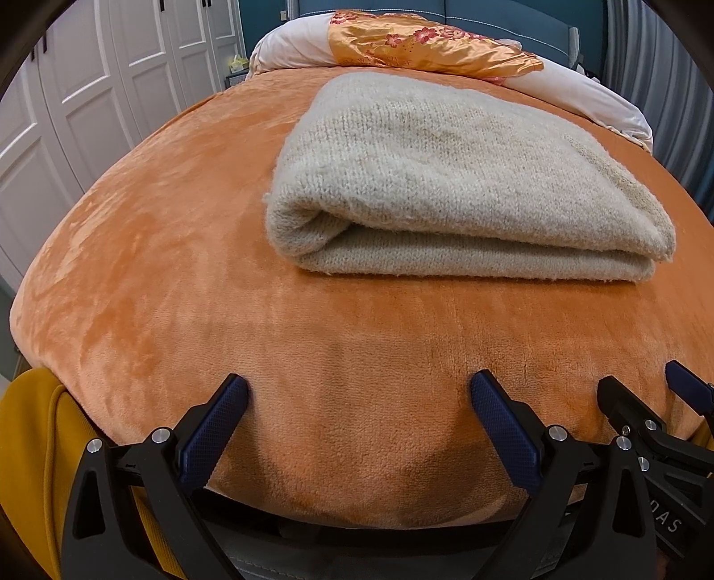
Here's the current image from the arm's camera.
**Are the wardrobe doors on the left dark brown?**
No, they're white.

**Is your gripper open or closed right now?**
Open.

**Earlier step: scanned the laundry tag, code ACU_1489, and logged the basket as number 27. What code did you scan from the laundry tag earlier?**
The laundry tag code was ACU_1489.

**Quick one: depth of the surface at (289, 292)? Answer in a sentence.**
It's roughly 0.126 meters from the lens.

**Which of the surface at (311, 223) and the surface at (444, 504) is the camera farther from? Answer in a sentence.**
The surface at (311, 223) is the farther one.

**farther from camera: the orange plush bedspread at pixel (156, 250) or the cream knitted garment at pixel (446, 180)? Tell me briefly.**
The orange plush bedspread.

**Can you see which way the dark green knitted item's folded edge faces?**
The knitted item is cream, not green.

